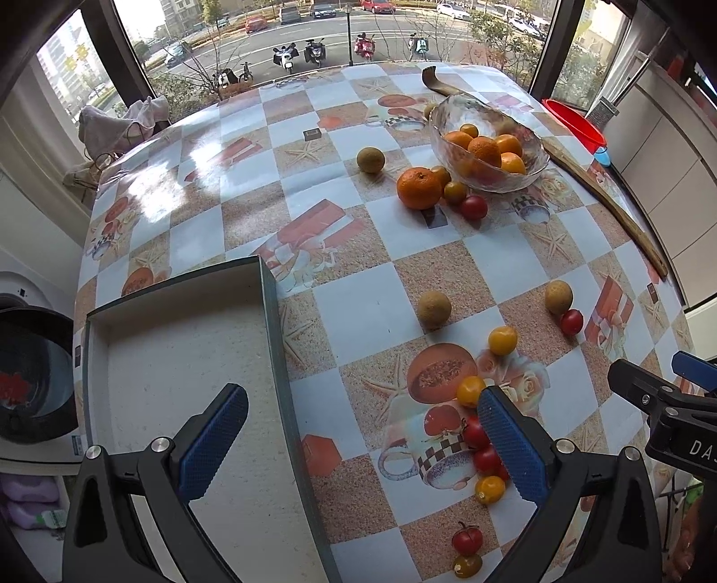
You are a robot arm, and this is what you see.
[INFO] the round tan fruit at (434, 304) width, estimated (m): 0.025
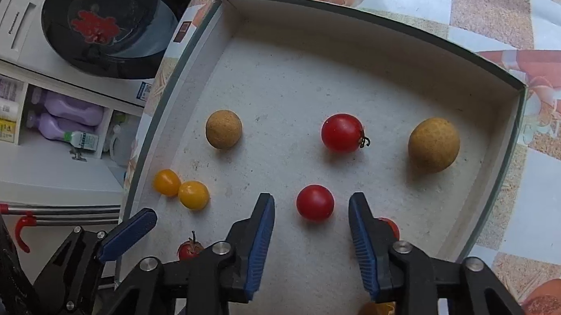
[INFO] the red cherry tomato at (315, 202) width, estimated (m): 0.019
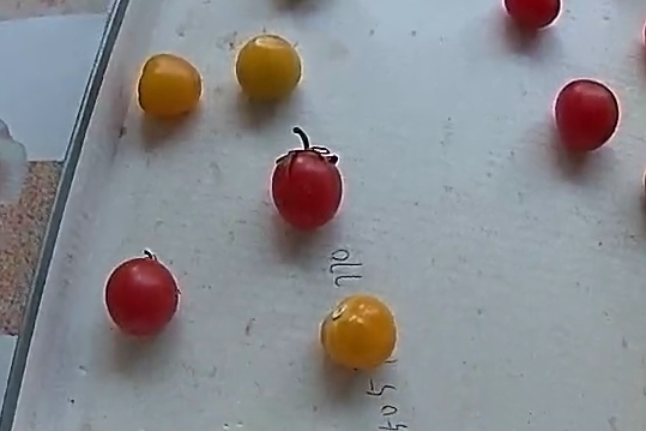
[INFO] the red tomato at (306, 187) width, estimated (m): 0.023
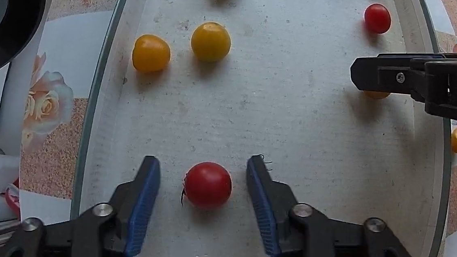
[INFO] the yellow tomato at (151, 53) width, estimated (m): 0.021
